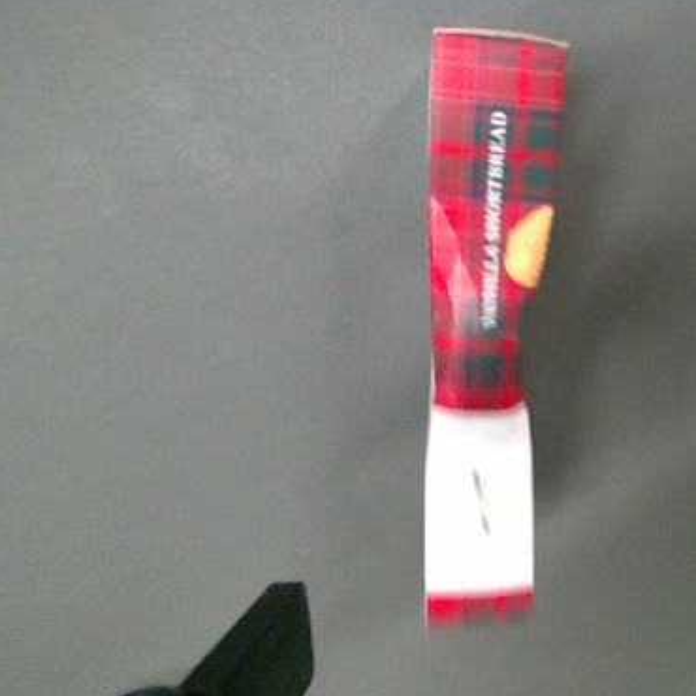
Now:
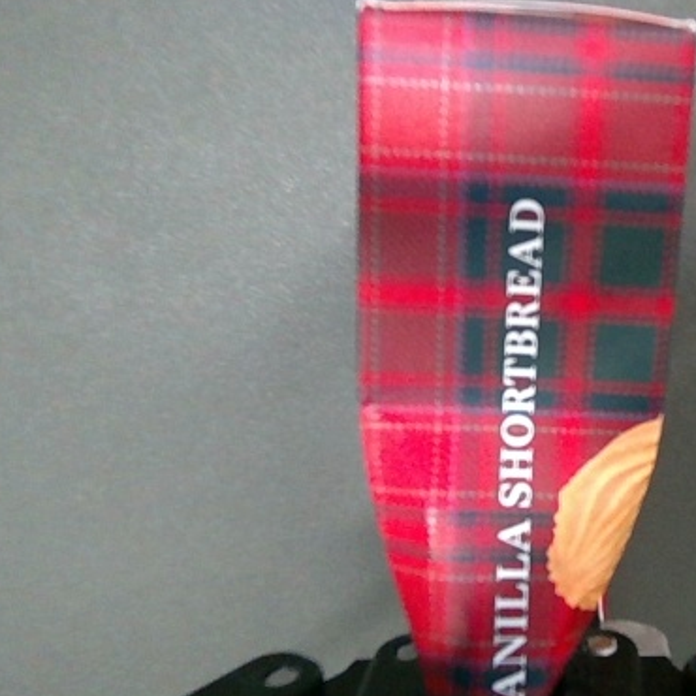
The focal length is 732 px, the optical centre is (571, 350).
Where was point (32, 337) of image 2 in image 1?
[185, 196]
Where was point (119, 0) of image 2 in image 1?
out of view
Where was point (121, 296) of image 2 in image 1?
[238, 171]
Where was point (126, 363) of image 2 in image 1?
[242, 213]
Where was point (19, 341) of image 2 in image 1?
[177, 198]
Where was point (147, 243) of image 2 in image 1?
[254, 138]
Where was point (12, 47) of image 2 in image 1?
[172, 17]
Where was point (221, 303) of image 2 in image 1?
[299, 176]
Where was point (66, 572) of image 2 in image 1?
[207, 342]
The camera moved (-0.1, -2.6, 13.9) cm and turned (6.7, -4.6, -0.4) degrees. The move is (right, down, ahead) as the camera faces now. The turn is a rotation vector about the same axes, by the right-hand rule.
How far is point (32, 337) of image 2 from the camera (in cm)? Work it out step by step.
In image 1: (185, 196)
Lens distortion: small
Corrected for the turn = (185, 196) rotated by (-6.7, 4.6, 0.4) degrees = (264, 285)
Parallax in x = 264 - 32 = 232 px
Pixels from centre = 264 - 571 = -307 px
Depth = (focal length * move right - pixels from centre * move ahead) / parallax = (732 * (-0.1) - (-307) * 13.9) / 232 = (-73.2 - (-4267.3)) / 232 = 4194.1 / 232 = 18.1 cm
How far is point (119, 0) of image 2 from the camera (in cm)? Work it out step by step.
In image 1: out of view, so can't triangulate
Depth by eye ~ 17.3 cm
